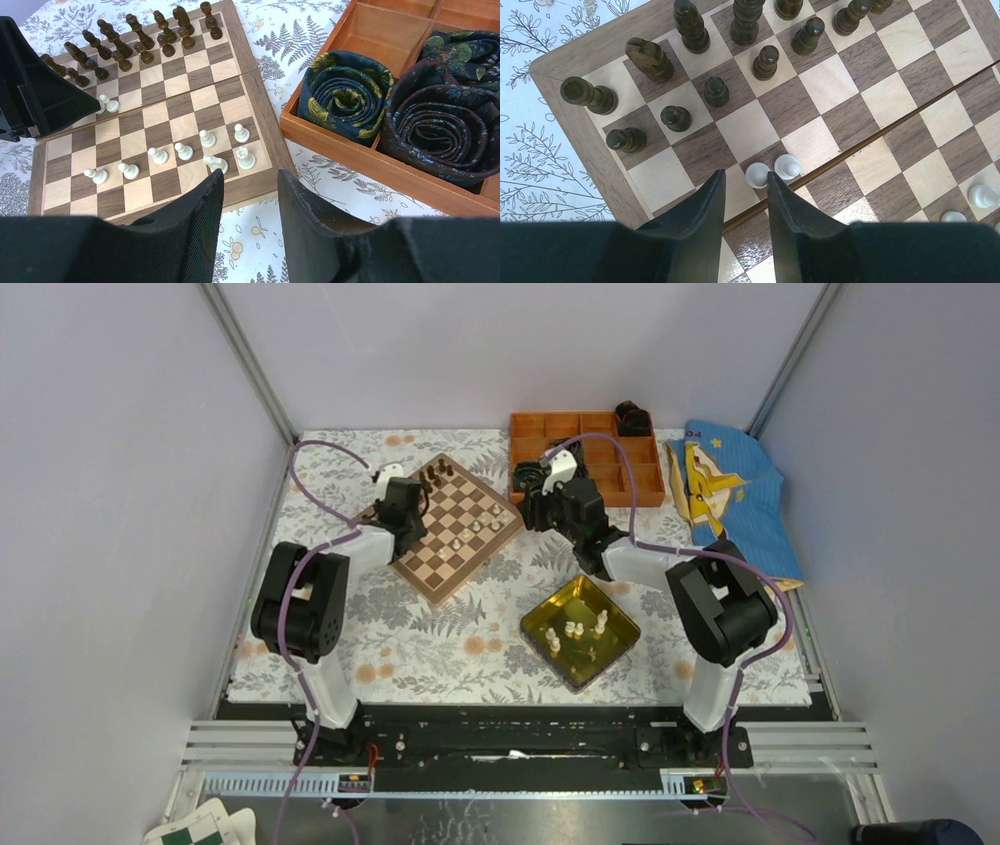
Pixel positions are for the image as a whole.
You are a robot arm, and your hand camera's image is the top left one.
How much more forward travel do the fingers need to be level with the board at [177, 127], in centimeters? about 11.8 centimeters
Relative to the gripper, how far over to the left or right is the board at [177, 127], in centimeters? 8.4 centimeters to the left
